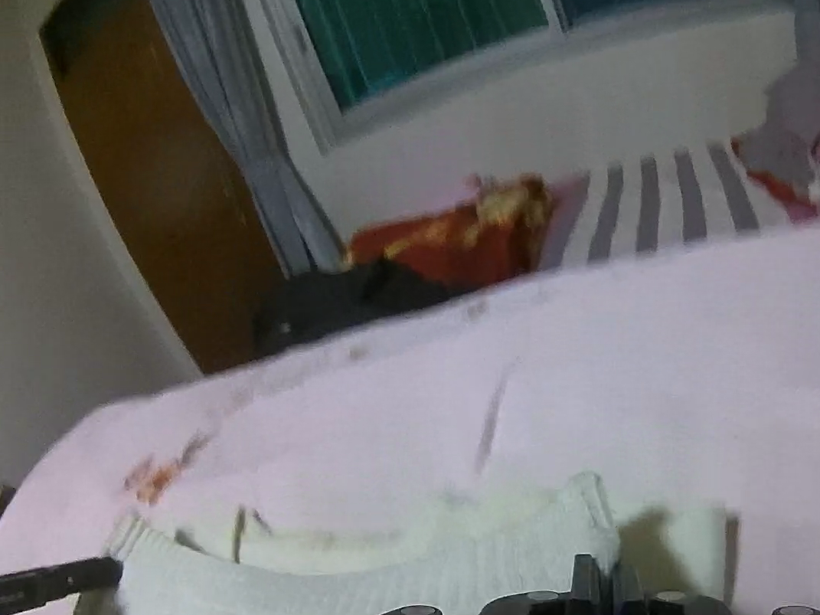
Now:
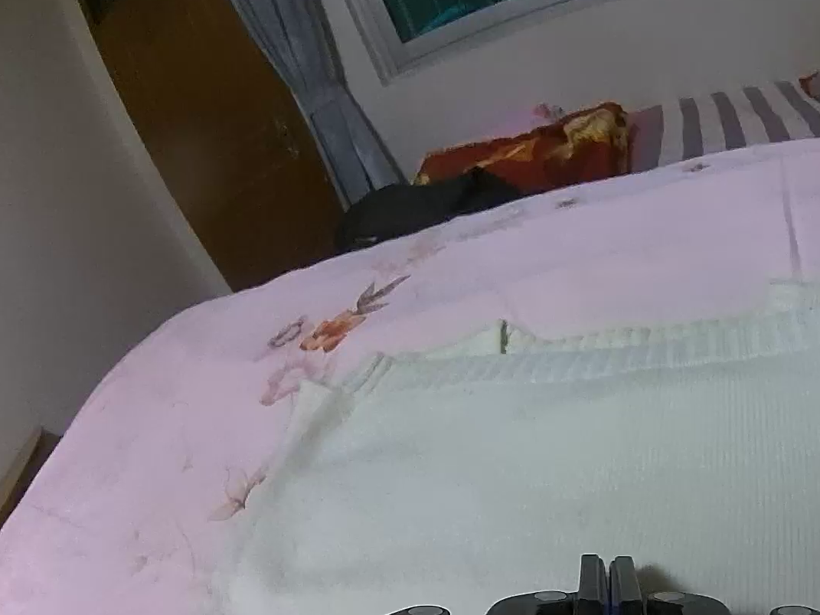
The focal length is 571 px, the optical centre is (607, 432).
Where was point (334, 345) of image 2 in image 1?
[157, 499]
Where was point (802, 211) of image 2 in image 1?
[520, 388]
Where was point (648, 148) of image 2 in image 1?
[563, 226]
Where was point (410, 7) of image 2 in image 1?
[349, 73]
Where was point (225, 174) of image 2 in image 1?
[179, 237]
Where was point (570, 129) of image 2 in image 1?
[482, 210]
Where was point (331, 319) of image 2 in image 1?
[165, 467]
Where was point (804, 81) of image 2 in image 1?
[735, 142]
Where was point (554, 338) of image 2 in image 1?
[268, 537]
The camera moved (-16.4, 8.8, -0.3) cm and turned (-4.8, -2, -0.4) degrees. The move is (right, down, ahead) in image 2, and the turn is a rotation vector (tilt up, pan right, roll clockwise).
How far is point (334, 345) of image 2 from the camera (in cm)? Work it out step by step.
In image 1: (157, 499)
Lens distortion: too large to triangulate
Depth by eye ≈ 38.9 cm
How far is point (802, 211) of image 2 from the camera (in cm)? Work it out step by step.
In image 1: (520, 388)
Lens distortion: too large to triangulate
Depth by eye ≈ 33.2 cm
